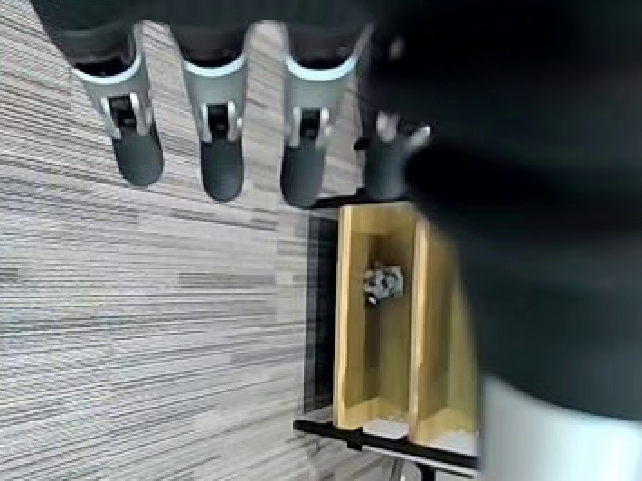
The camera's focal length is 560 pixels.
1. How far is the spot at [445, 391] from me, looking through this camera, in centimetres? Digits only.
122.8
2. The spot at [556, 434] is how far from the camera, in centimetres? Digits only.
6.9
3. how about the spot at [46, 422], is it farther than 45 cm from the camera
Yes.
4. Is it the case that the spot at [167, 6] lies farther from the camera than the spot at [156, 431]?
No.
